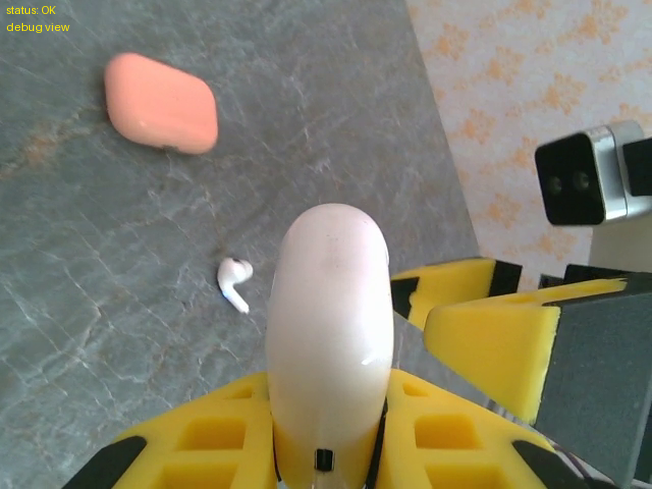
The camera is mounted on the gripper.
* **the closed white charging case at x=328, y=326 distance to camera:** 6.2 cm
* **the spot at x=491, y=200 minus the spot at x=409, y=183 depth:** 19.4 cm
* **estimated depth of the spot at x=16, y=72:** 17.0 cm
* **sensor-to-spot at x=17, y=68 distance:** 17.1 cm
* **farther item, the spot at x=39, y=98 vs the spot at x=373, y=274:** the spot at x=39, y=98
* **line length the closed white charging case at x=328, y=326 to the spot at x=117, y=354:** 15.4 cm
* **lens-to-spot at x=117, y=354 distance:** 17.9 cm
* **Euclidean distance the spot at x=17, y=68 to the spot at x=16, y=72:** 0.2 cm
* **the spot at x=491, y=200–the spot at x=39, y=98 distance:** 63.2 cm
